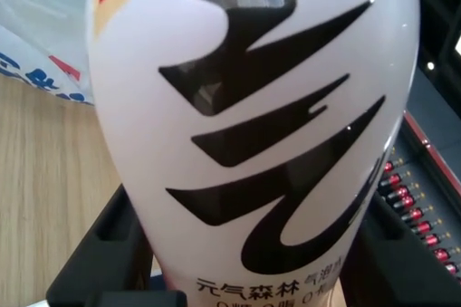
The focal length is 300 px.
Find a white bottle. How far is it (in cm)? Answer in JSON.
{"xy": [250, 89], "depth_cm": 5.0}
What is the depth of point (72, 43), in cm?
19.6
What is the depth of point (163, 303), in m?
0.061
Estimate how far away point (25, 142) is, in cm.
19.0
